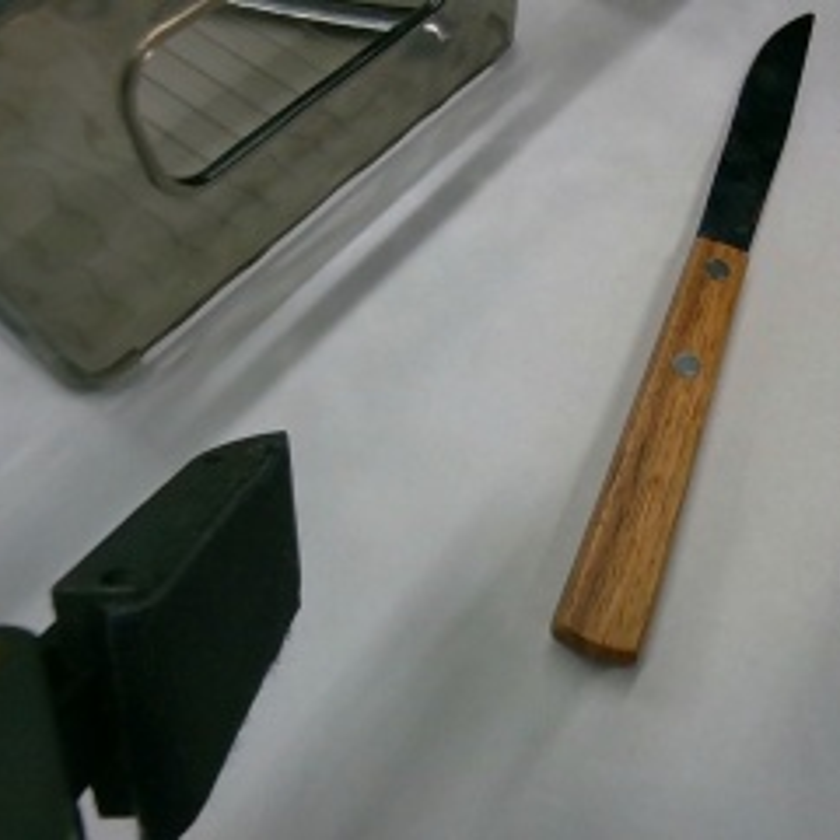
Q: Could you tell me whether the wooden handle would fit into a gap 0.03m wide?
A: yep
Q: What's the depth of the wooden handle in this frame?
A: Depth: 0.132m.
